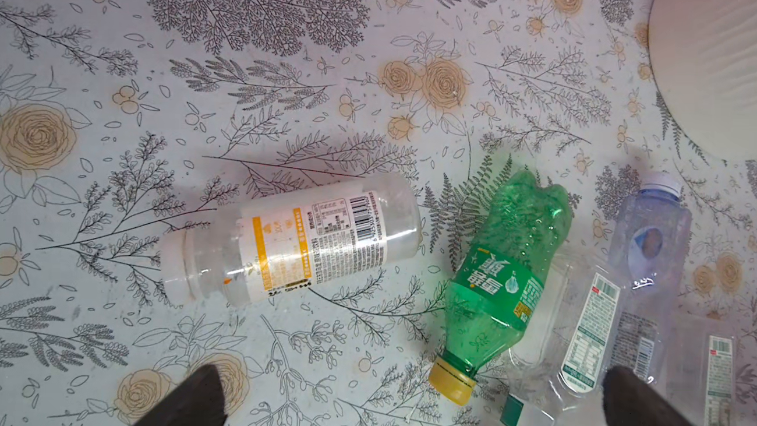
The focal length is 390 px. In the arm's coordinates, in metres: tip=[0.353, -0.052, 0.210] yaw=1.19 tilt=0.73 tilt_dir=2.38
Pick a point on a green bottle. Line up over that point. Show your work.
Green bottle: at (500, 278)
Where the gripper would land: (323, 298)
Error right in the image ≈ 0.111 m
Error up in the image ≈ 0.013 m
Image right, in the arm's axes = (cos(yaw), sin(yaw)) = (cos(1.19), sin(1.19)) = (0.372, 0.928)
Image up, in the arm's axes = (-sin(yaw), cos(yaw)) = (-0.928, 0.372)
Move = error right × image right + error up × image up = 0.111 × (0.372, 0.928) + 0.013 × (-0.928, 0.372) = (0.029, 0.108) m
Goal = tip + move = (0.353, -0.052) + (0.029, 0.108) = (0.382, 0.056) m
Length of the move = √(0.029² + 0.108²) = 0.112 m
Lined up to begin with (within 0.02 m)? 0.112 ≥ 0.02, so no
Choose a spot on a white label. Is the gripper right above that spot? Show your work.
White label: at (582, 363)
Where the gripper would land: (323, 298)
Error right in the image ≈ 0.175 m
Error up in the image ≈ -0.042 m
Image right, in the arm's axes = (cos(yaw), sin(yaw)) = (cos(1.19), sin(1.19)) = (0.372, 0.928)
Image up, in the arm's axes = (-sin(yaw), cos(yaw)) = (-0.928, 0.372)
Move = error right × image right + error up × image up = 0.175 × (0.372, 0.928) + (-0.042) × (-0.928, 0.372) = (0.104, 0.147) m
Goal = tip + move = (0.353, -0.052) + (0.104, 0.147) = (0.457, 0.095) m
Length of the move = √(0.104² + 0.147²) = 0.180 m
Lined up (within 0.02 m)? 0.180 ≥ 0.02, so no
